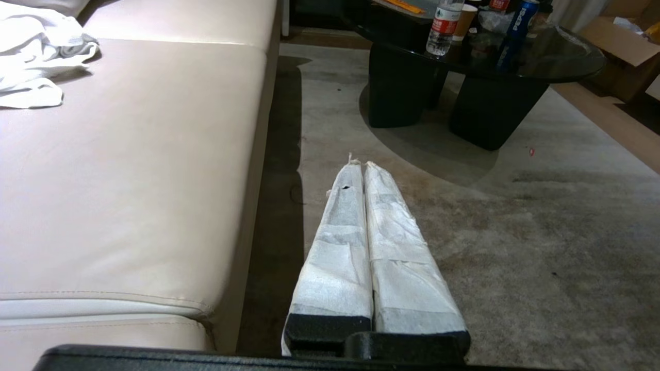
Input: Has the surface at x=164, y=122 got more than 0.3 m of space between it and the camera?
A) Yes B) No
Output: A
Input: The surface at x=517, y=243 is how far from the camera?
A) 1.496 m B) 1.026 m
Output: B
Input: Could you tell me how far apart the surface at x=405, y=86 and the surface at x=517, y=243 really are?
A) 0.408 m B) 0.684 m C) 1.146 m
Output: B
Input: Quick one: depth of the surface at x=214, y=159?
A) 0.334 m B) 0.506 m
Output: B
